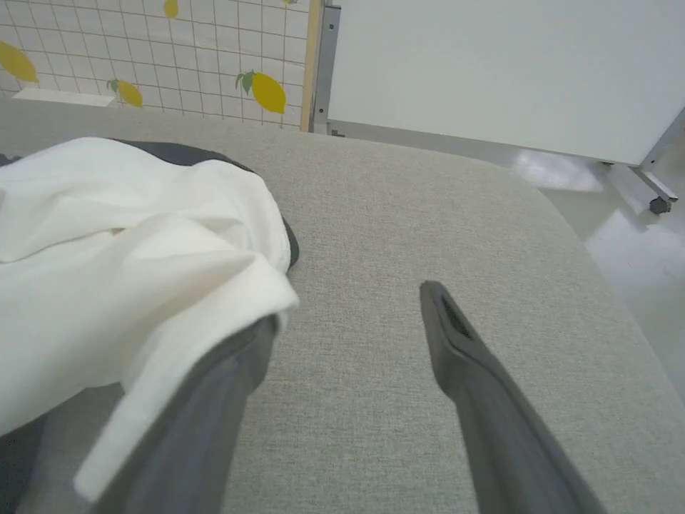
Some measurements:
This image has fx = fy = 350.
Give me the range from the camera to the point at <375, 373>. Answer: roughly 21.0 cm
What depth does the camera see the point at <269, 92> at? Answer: roughly 85.0 cm
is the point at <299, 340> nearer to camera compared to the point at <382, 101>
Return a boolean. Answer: true
